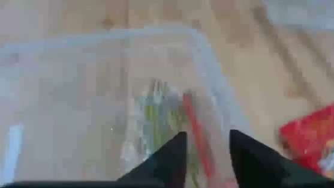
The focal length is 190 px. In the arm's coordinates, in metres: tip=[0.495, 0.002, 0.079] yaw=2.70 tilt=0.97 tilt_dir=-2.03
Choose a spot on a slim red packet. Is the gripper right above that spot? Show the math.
Slim red packet: pixel (201, 139)
Where the gripper would land: (200, 181)
Gap right in the image ≈ 0.001 m
Gap up in the image ≈ 0.042 m
Image right, in the arm's axes = (cos(yaw), sin(yaw)) = (cos(2.70), sin(2.70)) = (-0.904, 0.427)
Image up, in the arm's axes = (-sin(yaw), cos(yaw)) = (-0.427, -0.904)
Move = gap right · image right + gap up · image up = 0.001 · (-0.904, 0.427) + 0.042 · (-0.427, -0.904) = (-0.019, -0.038) m
New position = tip + move = (0.495, 0.002) + (-0.019, -0.038) = (0.476, -0.036) m
Length of the move = √((-0.019)² + (-0.038)²) = 0.042 m
Lined up (within 0.02 m)? 0.042 ≥ 0.02, so no
